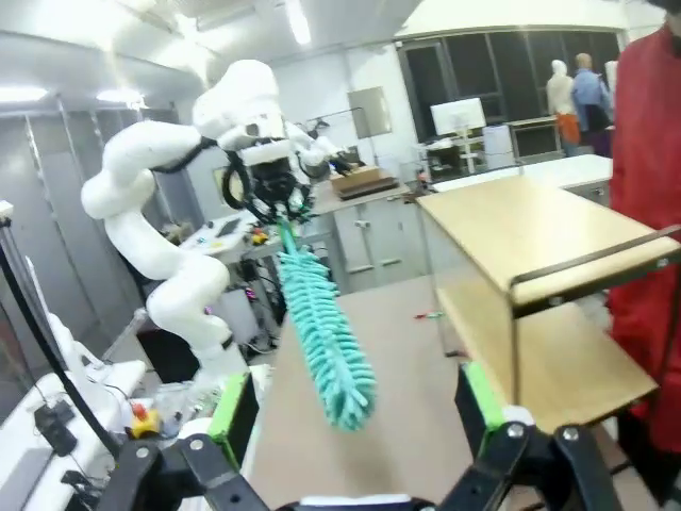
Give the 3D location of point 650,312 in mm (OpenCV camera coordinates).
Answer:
(534, 80, 502)

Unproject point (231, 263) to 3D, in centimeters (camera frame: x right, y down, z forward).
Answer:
(-78.6, -2.0, 265.9)

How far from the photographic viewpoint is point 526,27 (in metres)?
5.275

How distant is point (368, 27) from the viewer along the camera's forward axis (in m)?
4.516

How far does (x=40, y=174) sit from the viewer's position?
8.795ft

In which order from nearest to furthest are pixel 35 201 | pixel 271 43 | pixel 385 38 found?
1. pixel 35 201
2. pixel 271 43
3. pixel 385 38

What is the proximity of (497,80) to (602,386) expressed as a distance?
23.236 feet

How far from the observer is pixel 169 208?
500.4cm

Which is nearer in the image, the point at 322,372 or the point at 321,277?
the point at 322,372

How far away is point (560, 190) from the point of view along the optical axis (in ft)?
1.640

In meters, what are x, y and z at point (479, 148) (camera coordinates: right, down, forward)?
(2.086, -1.781, 5.338)

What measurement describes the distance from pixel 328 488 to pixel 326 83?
6.236m

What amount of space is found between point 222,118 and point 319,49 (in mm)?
5715

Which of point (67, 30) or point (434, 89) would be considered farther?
point (434, 89)

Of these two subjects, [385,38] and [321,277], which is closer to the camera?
[321,277]

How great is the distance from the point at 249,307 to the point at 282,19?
3141 mm

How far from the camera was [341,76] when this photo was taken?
5765mm

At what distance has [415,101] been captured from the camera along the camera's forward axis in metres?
6.088

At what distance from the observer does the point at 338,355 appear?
42.2cm

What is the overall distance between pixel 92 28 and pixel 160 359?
240.3 cm

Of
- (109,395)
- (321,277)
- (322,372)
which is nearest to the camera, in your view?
(322,372)

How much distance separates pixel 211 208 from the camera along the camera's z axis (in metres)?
5.691

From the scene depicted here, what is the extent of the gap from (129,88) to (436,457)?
464.7cm
